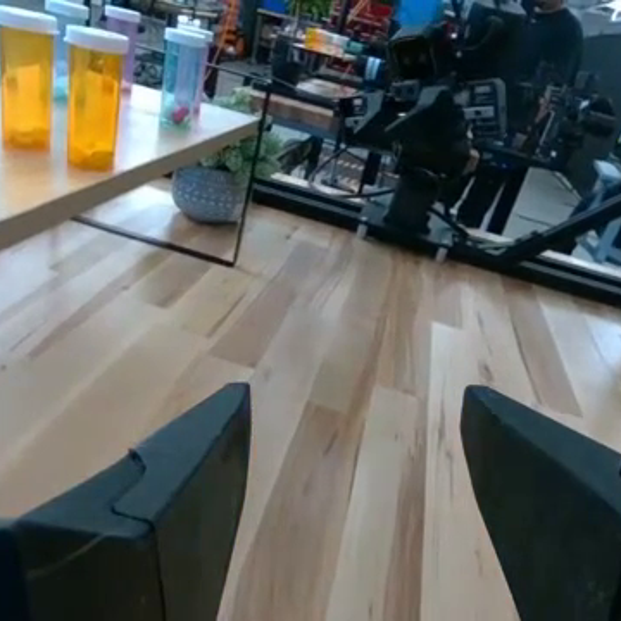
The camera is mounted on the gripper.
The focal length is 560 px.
The side offset from the fingertips to the yellow bottle at (99, 49) works out to 0.110 meters left.
Judging by the wrist camera, the tool tip reaches alignment with the yellow bottle at (99, 49) by moving up.
Only counting the approach direction, the yellow bottle at (99, 49) is forward of the fingertip plane by 0.183 meters.
